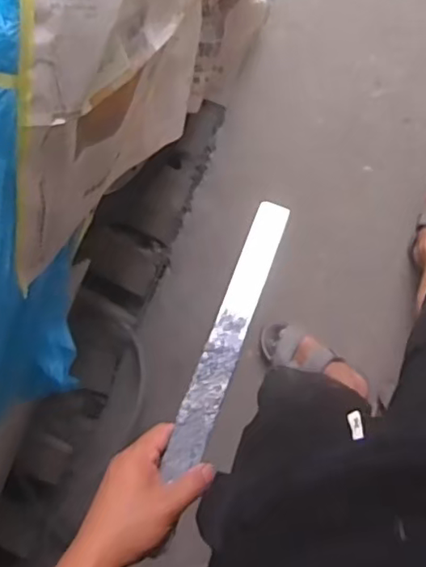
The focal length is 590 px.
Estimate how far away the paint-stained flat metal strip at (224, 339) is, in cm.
57.4
